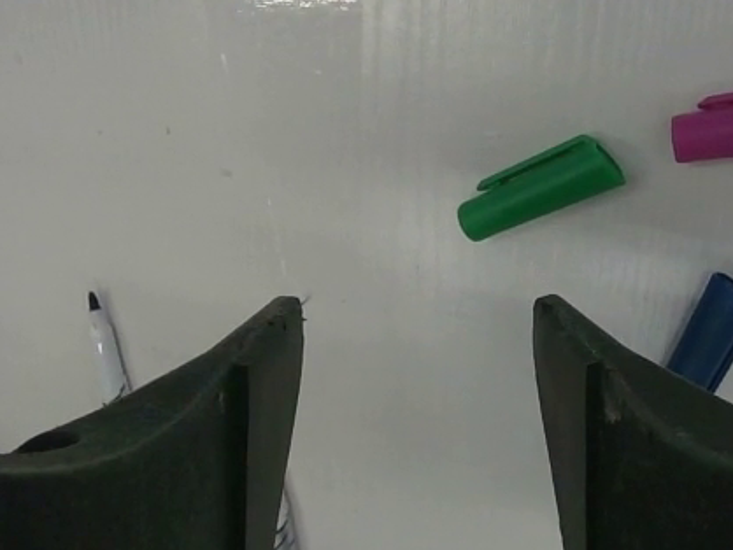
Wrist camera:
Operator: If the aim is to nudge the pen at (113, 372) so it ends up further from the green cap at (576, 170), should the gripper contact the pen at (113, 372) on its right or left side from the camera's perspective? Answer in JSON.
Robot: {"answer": "right"}
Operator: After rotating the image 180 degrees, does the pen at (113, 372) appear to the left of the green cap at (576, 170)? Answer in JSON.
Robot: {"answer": "no"}
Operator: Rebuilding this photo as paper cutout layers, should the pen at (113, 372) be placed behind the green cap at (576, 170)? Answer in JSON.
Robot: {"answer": "yes"}
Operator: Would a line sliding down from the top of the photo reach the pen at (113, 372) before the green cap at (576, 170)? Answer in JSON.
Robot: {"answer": "no"}
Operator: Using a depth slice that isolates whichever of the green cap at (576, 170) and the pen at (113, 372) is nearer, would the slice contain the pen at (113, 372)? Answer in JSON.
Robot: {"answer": "no"}
